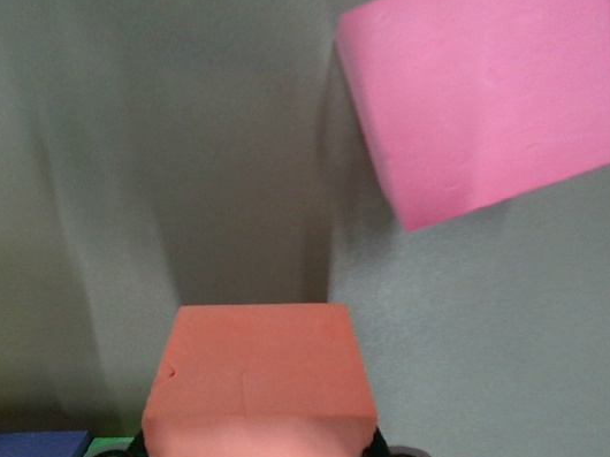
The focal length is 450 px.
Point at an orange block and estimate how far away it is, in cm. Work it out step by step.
Pixel: (259, 417)
Edges: (143, 421), (375, 421)
Size in the image = 375 − 143 = 232 px
True size ≈ 6.0 cm
Distance from the camera = focal length × true size ÷ size in the image = 450 × 6.0 ÷ 232 = 11.6 cm
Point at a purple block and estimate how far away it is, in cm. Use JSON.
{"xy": [56, 449], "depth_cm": 22.9}
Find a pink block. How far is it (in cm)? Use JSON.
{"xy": [489, 90], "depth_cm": 10.9}
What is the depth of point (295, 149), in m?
0.175
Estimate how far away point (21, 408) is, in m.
0.236
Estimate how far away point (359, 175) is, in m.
0.178
